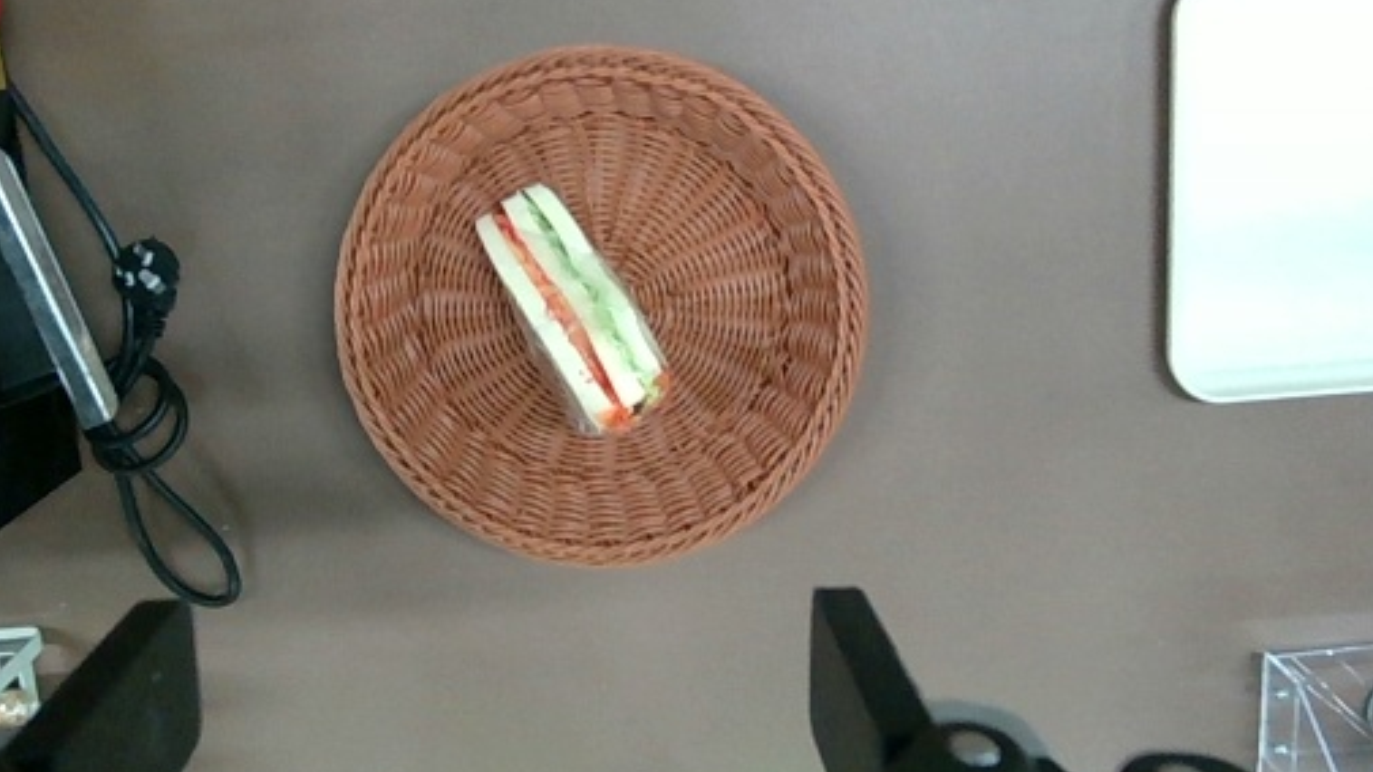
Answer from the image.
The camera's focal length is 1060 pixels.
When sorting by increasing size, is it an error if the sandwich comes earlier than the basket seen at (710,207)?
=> No.
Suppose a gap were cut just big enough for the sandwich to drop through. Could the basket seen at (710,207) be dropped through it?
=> No.
